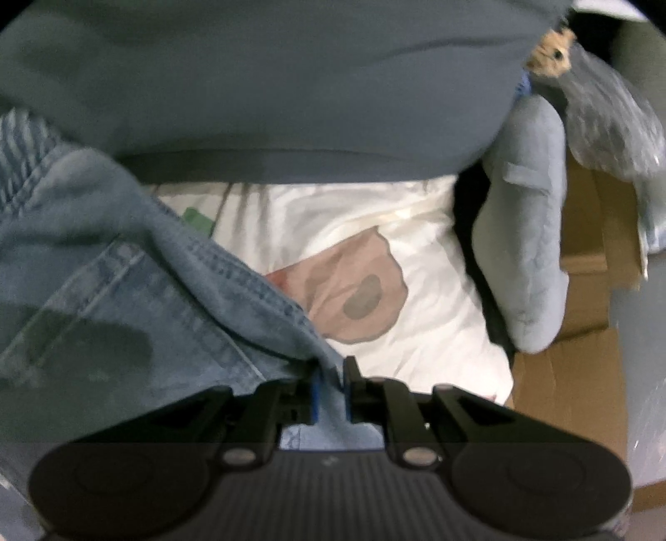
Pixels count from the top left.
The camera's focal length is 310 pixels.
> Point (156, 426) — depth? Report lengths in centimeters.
approximately 6.3 cm
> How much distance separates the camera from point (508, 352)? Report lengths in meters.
approximately 0.287 m
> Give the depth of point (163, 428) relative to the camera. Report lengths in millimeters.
approximately 63 mm
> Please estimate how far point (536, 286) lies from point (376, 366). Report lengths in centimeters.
approximately 15.8 cm
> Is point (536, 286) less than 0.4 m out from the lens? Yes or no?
yes
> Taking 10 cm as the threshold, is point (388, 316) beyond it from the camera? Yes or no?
yes
